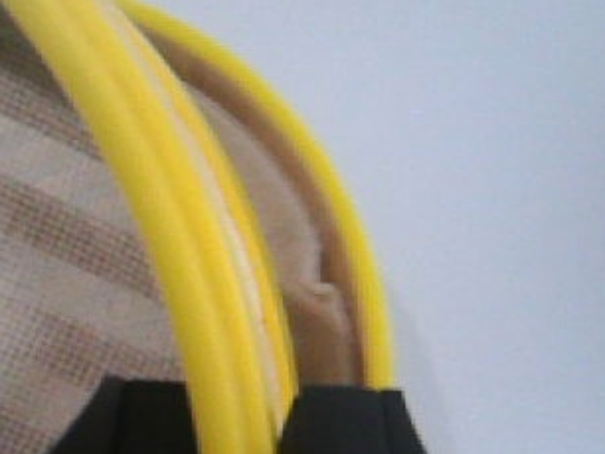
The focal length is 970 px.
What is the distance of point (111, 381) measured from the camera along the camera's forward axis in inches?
4.24

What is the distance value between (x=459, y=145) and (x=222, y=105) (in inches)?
4.29

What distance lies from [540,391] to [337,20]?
0.457 feet

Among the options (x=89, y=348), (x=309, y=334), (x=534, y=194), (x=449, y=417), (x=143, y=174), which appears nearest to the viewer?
(x=143, y=174)

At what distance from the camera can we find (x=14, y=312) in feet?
0.45

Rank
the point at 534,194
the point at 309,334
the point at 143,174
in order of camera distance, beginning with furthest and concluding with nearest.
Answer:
the point at 534,194
the point at 309,334
the point at 143,174

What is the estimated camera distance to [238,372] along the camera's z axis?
94 millimetres

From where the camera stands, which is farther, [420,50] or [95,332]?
[420,50]

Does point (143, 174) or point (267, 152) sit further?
point (267, 152)

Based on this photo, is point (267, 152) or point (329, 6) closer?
point (267, 152)

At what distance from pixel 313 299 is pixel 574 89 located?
15.5cm

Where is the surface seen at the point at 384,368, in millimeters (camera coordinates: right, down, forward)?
(19, 33, 229)

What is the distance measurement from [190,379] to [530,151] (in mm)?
253

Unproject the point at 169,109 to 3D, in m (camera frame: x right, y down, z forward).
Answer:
(-0.014, -0.012, 0.101)

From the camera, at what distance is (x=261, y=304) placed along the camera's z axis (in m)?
0.10

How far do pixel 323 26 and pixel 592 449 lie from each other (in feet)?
0.53

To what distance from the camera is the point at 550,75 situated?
1.104 ft

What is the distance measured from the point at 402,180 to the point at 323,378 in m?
0.11

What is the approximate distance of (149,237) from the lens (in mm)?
96

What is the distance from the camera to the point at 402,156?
32.2 cm

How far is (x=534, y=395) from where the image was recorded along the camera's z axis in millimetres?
306

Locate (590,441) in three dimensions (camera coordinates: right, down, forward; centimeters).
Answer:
(8.8, 6.6, 30.4)

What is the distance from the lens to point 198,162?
0.10 metres
